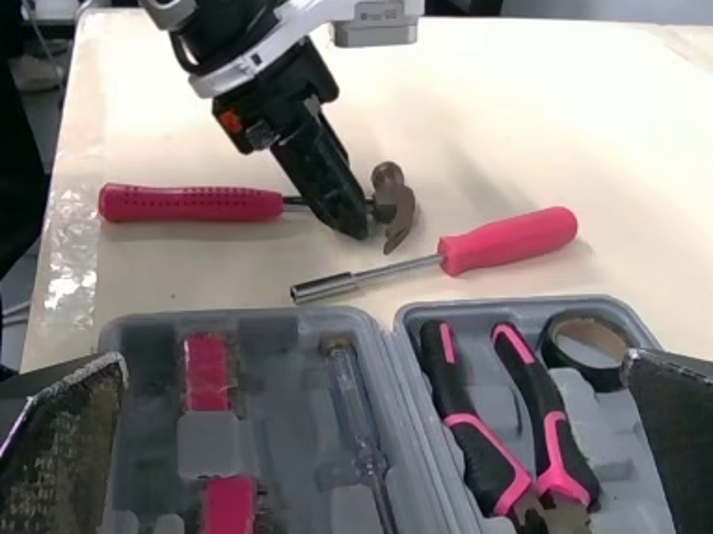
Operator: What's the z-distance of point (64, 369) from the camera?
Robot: 84 mm.
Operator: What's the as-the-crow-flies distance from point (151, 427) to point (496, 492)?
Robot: 133 mm.
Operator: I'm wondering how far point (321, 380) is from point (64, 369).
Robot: 229 mm.
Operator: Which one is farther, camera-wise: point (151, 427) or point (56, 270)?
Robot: Point (56, 270).
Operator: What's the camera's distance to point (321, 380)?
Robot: 310 mm.
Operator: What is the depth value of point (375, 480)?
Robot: 262 mm.
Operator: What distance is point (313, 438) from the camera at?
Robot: 282 mm.
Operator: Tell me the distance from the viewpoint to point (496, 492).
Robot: 260 mm.
